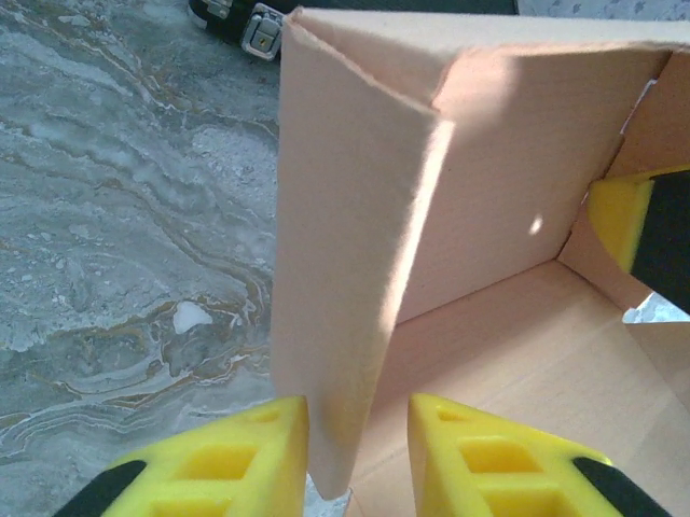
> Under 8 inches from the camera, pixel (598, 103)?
Yes
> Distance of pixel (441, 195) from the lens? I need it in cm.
13.0
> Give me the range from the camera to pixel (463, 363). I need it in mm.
155
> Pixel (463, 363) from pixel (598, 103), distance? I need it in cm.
10.1
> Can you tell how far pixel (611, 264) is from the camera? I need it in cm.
18.0
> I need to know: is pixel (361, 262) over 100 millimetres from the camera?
No
